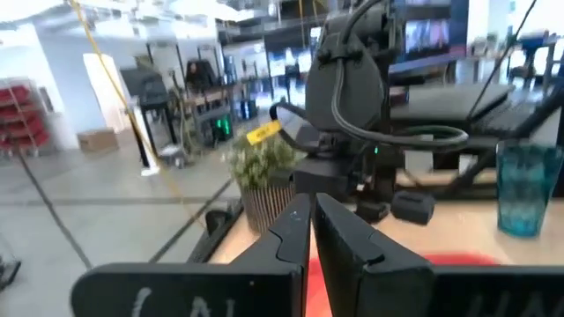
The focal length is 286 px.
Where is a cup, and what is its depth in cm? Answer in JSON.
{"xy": [526, 188], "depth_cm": 48.2}
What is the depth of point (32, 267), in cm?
223.7
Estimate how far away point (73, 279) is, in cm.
201.6
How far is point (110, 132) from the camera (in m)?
5.682
